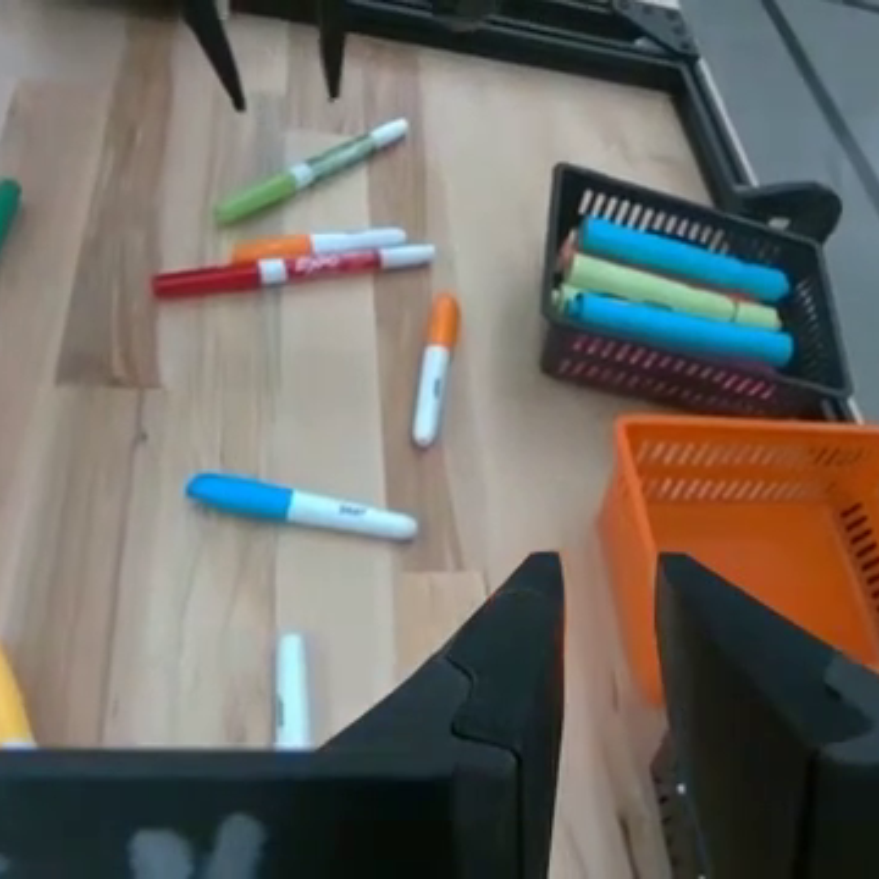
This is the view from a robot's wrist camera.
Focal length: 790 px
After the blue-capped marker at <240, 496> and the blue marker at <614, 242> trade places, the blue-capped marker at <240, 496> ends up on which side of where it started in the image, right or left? Right
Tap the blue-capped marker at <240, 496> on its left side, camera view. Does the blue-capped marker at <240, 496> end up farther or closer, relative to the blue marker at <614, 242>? Closer
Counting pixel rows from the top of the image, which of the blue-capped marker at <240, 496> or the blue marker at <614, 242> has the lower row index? The blue marker
